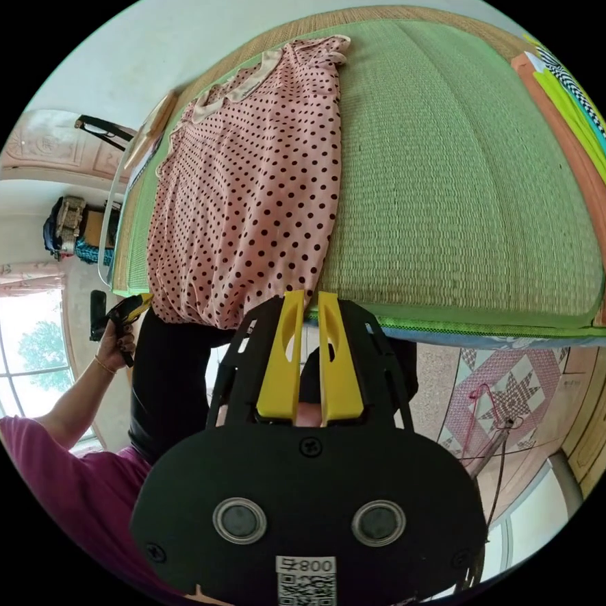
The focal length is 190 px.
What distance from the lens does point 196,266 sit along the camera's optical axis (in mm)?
304

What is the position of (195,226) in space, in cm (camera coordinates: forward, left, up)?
(32.4, 21.1, 14.8)

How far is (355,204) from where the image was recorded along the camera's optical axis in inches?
8.09

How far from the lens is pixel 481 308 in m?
0.142

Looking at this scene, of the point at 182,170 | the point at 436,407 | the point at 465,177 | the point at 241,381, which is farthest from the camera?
the point at 436,407

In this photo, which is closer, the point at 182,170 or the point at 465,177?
the point at 465,177

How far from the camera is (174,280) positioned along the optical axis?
35.3 cm

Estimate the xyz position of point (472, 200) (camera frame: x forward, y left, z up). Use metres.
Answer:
(0.140, -0.184, 0.112)

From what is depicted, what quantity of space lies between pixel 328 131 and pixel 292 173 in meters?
0.082

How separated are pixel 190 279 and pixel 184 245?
0.101m

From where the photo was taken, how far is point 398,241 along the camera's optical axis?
18.4 cm

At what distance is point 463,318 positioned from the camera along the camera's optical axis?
0.152m

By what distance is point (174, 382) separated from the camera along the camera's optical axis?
0.375 m

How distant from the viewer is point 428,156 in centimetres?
15.7

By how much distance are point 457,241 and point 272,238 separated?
0.222 metres

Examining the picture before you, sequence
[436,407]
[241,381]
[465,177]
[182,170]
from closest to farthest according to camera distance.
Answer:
1. [241,381]
2. [465,177]
3. [182,170]
4. [436,407]

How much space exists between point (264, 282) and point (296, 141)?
0.719 feet

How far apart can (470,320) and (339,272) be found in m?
0.154

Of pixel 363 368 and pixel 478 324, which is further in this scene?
pixel 478 324

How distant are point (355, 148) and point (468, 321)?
252mm

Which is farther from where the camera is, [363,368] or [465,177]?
[465,177]

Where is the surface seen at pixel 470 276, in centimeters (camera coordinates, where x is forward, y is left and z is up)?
(14.8, -17.0, 2.6)

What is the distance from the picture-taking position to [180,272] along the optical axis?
1.131 feet
